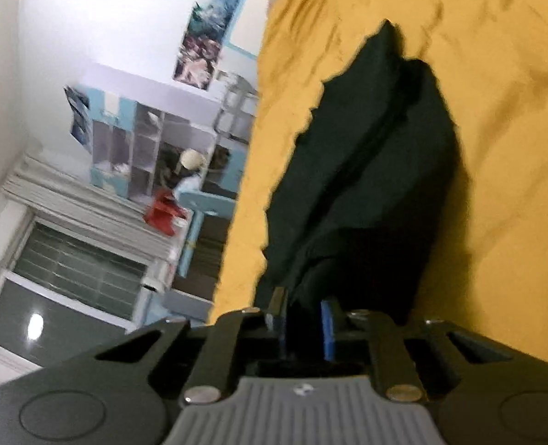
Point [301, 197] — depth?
About 2 feet

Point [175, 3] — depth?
About 6 feet

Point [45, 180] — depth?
About 10 feet

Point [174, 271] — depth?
About 8 feet

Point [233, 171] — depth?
About 8 feet

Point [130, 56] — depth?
About 7 feet

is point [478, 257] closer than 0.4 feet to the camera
No

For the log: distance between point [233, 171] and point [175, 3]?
About 4 feet

